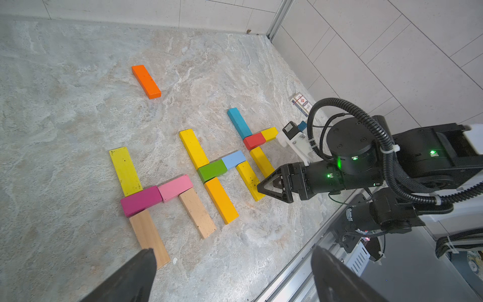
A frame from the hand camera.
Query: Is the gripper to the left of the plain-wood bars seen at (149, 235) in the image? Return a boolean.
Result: false
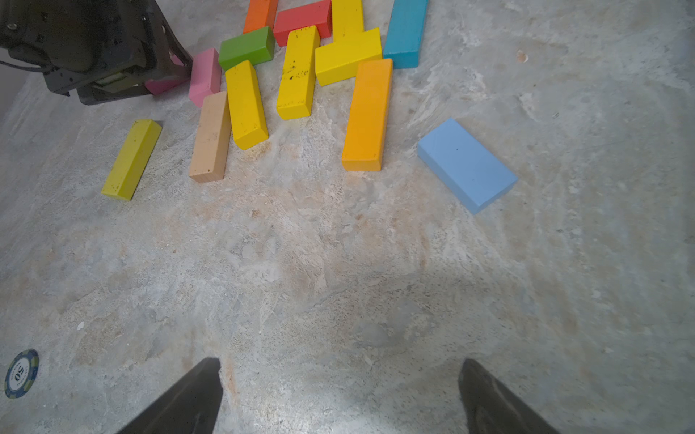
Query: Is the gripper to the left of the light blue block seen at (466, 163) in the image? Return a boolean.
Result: true
